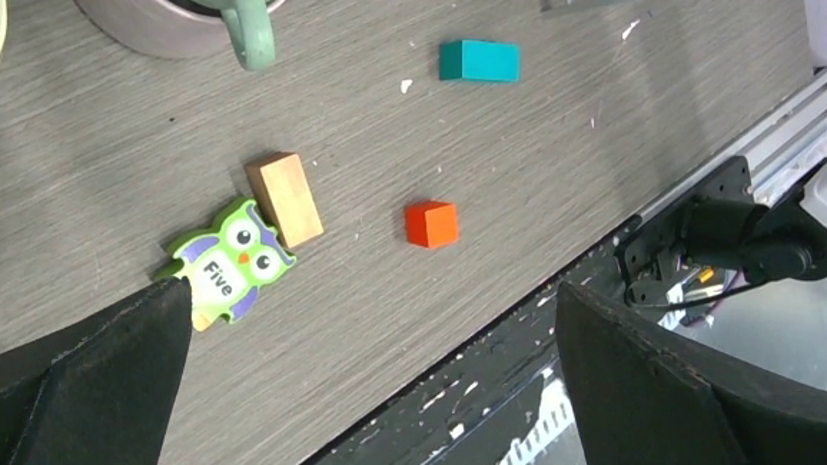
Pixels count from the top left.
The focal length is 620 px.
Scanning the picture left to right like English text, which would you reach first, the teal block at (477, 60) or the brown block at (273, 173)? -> the brown block
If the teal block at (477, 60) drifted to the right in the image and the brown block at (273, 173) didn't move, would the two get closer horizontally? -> no
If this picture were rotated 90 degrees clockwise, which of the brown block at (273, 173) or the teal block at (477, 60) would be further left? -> the brown block
